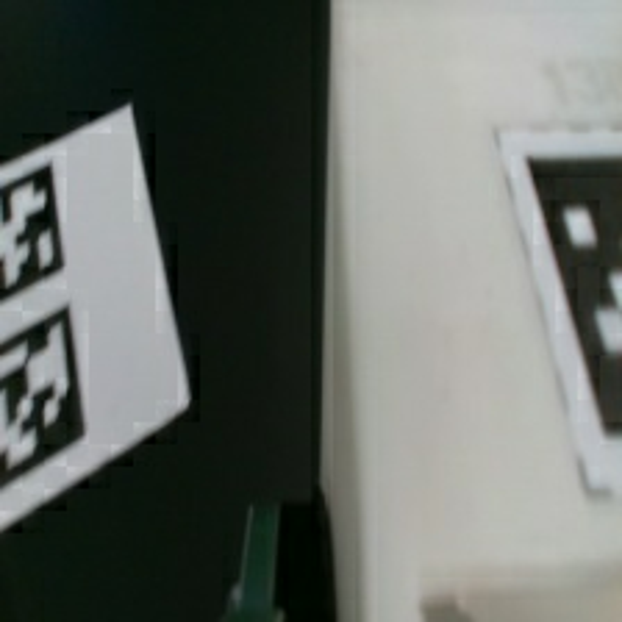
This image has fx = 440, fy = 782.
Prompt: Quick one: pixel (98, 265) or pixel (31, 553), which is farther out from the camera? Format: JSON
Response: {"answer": "pixel (98, 265)"}

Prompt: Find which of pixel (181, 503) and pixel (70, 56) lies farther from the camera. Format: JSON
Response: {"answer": "pixel (70, 56)"}

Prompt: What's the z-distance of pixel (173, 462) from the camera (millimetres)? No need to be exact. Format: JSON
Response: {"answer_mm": 218}

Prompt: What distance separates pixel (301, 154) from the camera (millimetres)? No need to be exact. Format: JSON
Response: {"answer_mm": 279}

